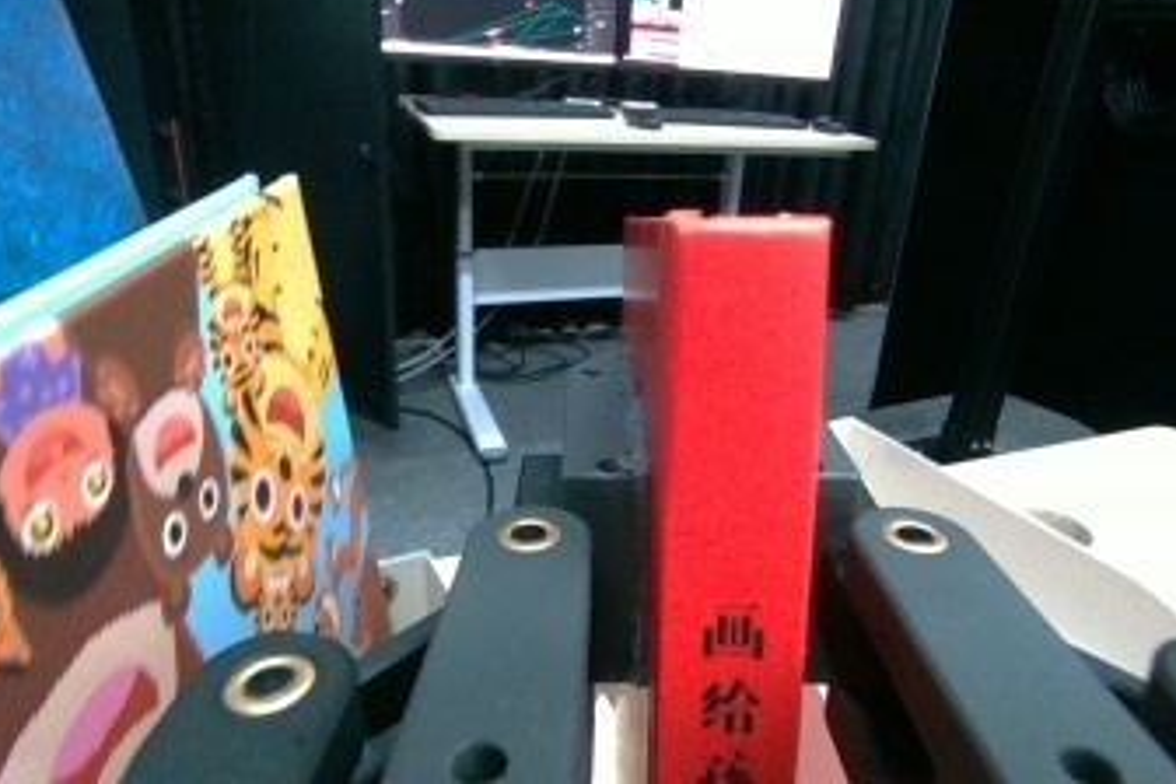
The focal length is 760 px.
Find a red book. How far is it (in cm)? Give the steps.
Position in the image: (726, 271)
Opposite edges: (652, 498), (813, 498)
Apparent size = 813 - 652 = 161 px
Actual size ≈ 1.4 cm
Depth = focal length * actual size / apparent size = 760 * 1.4 / 161 = 6.6 cm
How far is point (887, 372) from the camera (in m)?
1.733
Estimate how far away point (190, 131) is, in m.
1.599
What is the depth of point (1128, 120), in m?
1.487
